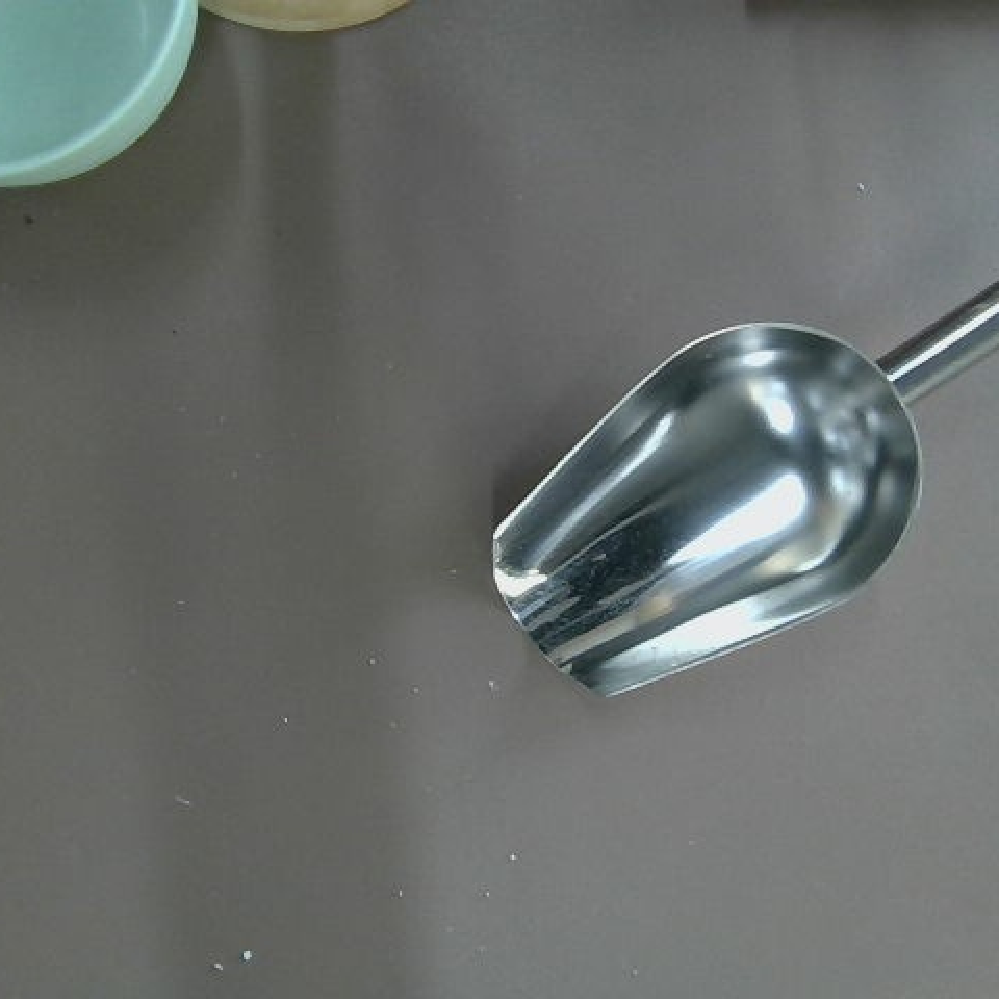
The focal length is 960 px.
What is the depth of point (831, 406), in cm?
31.4
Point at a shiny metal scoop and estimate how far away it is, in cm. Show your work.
Location: (716, 510)
Opposite edges: (741, 324), (917, 501)
Size in the image = √((917 - 741)² + (501 - 324)²) = 250 px
Actual size ≈ 7.9 cm
Distance from the camera = focal length · actual size / size in the image = 960 · 7.9 / 250 = 30.3 cm
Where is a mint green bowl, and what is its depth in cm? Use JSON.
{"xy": [19, 86], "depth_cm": 33.6}
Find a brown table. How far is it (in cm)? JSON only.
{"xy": [188, 689], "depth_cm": 34.5}
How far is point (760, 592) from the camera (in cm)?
32.4
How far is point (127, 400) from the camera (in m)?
0.34
